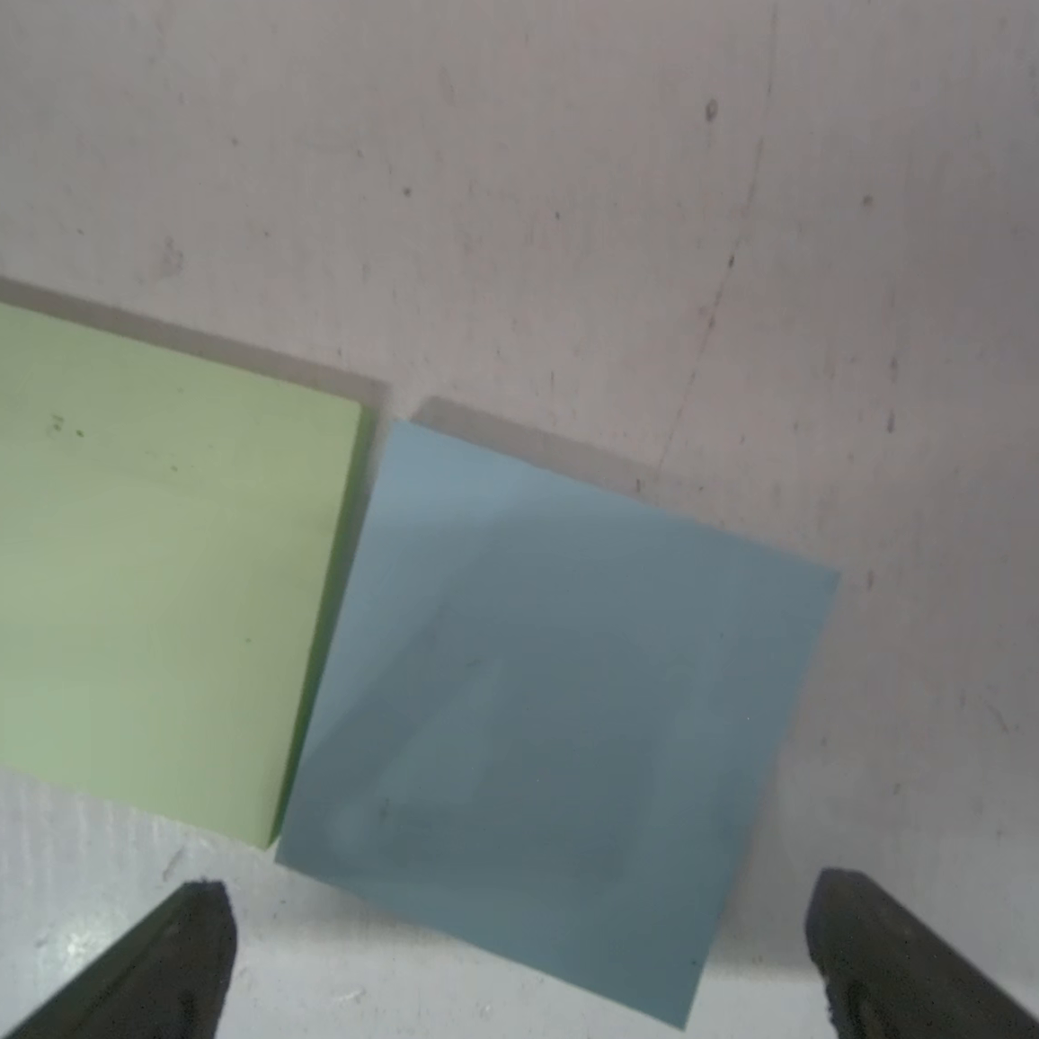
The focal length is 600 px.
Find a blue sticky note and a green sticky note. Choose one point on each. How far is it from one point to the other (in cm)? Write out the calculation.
Blue sticky note: pixel (571, 648), depth ≈ 9.8 cm
Green sticky note: pixel (115, 599), depth ≈ 10.4 cm
Offset across the image ≈ 7.8 cm
Depth offset = 10.4 − 9.8 = 0.6 cm
Total distance = √(offset across the image² + depth offset²) = √(7.8² + 0.6²) = 7.8 cm
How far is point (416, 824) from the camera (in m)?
0.102
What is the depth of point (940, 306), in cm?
9.8
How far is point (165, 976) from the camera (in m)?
0.076
